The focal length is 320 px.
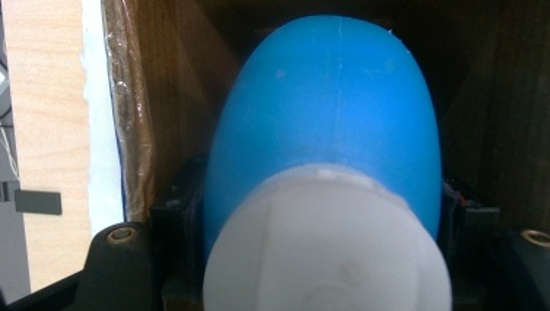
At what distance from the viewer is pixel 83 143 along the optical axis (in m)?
0.273

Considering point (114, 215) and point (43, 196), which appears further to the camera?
point (43, 196)

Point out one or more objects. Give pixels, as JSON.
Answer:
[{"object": "blue bottle", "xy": [330, 101]}, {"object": "white cap", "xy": [326, 254]}]

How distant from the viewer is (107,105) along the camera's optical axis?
0.248 meters

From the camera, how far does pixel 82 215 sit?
0.285m

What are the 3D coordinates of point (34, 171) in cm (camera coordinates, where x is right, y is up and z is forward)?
(-21.7, -1.4, 28.3)

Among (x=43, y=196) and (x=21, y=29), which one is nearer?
(x=21, y=29)

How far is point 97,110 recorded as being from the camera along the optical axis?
25.0 centimetres

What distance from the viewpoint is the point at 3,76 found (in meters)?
0.960

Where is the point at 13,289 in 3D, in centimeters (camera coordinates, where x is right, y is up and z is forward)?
(-90.2, -46.3, 108.9)

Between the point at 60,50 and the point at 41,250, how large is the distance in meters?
0.184

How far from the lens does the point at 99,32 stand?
0.239m

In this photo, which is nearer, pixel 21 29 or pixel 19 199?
pixel 21 29

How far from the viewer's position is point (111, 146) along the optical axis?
253 mm

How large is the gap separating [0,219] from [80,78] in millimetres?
1131

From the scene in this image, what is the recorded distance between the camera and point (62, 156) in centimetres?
27.8

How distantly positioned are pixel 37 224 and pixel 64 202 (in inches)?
1.48

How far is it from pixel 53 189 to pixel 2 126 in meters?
0.980
